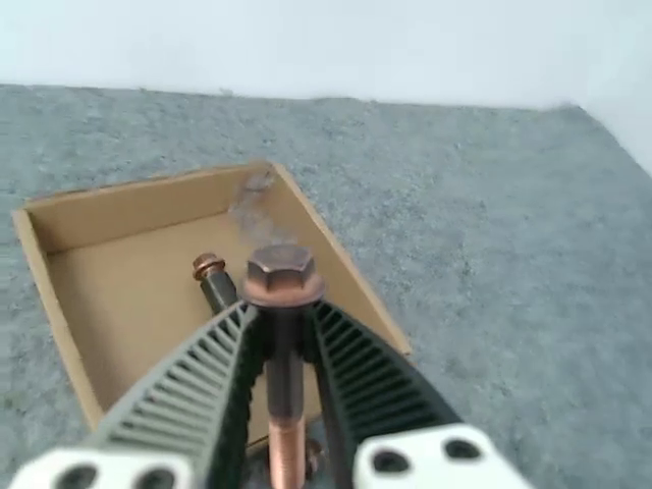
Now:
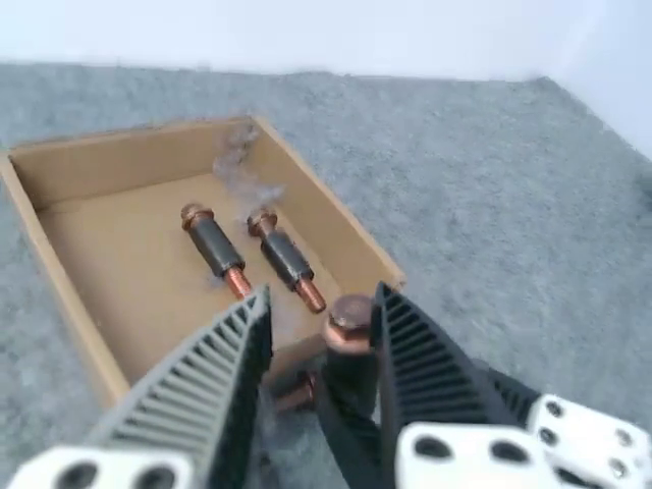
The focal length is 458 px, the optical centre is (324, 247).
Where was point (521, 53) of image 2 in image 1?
[548, 82]
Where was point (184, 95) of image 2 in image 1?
[205, 123]
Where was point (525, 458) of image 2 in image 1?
on the gripper
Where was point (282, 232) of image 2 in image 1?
hidden
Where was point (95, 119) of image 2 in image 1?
[115, 149]
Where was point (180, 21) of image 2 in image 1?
[204, 50]
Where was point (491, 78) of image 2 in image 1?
[516, 106]
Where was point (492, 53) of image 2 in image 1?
[519, 82]
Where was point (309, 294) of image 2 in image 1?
hidden
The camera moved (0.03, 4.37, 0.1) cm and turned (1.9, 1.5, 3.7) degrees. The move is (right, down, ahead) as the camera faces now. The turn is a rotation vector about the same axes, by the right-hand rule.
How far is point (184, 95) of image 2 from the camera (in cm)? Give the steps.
Same point in image 1: (205, 123)
Lens distortion: small
Without the rotation = (205, 123) rotated by (-1.9, -1.5, -3.7) degrees = (186, 147)
Shift in y = 147 - 95 = 52 px
Pixels from centre = 147 - 247 = -100 px
Depth = (focal length * move down - pixels from centre * move ahead) / shift = (458 * 4.37 - (-100) * 0.1) / 52 = (2001.46 - (-10)) / 52 = 2011.46 / 52 = 38.7 cm
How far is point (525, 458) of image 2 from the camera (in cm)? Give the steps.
Same point in image 1: it moves with the camera, so can't triangulate
Depth: about 7.6 cm
